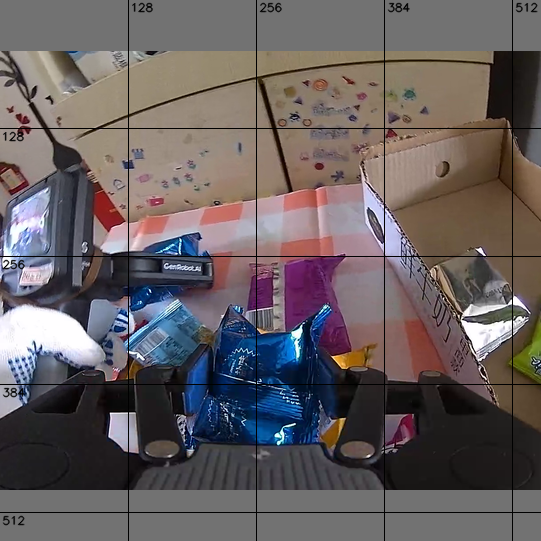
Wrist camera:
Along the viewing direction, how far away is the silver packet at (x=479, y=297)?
roughly 207 mm
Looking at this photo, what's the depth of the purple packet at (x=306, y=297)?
roughly 261 mm
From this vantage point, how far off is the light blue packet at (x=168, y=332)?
roughly 268 mm
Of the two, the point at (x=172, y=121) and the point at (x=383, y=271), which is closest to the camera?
the point at (x=383, y=271)
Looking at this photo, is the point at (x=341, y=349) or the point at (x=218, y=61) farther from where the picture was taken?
the point at (x=218, y=61)
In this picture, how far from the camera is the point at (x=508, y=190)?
roughly 303 mm
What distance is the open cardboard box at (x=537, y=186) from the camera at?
roughly 255 mm
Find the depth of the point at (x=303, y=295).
roughly 262 mm
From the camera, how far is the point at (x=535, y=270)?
roughly 237 mm
